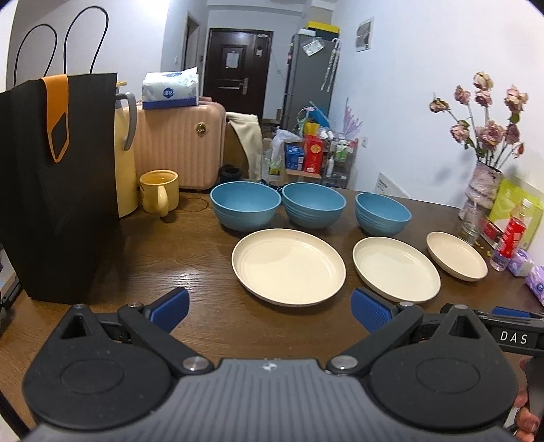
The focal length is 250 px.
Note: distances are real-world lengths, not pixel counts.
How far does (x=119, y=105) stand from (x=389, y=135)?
1694mm

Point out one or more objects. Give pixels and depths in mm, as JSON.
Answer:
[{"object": "worktop", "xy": [190, 258], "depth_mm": 446}]

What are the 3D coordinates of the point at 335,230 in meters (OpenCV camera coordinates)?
(0.153, 0.009, 0.594)

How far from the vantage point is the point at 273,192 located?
0.57 metres

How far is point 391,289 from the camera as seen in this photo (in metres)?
0.42

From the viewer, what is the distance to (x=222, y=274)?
422 mm

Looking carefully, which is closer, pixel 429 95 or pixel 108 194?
pixel 108 194

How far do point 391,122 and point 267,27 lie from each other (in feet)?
12.19

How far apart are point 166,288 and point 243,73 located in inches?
191.12

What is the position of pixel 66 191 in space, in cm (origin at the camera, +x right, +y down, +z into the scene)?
(-27.8, -4.8, 25.7)

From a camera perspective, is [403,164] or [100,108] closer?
[100,108]

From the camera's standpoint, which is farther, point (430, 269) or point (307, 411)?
point (430, 269)

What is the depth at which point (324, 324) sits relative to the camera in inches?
13.91

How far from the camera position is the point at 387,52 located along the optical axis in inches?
57.97

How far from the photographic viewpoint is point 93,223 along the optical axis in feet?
1.17

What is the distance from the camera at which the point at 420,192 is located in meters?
1.23

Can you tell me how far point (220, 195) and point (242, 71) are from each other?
4.62 meters

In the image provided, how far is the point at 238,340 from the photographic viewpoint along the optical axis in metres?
0.32
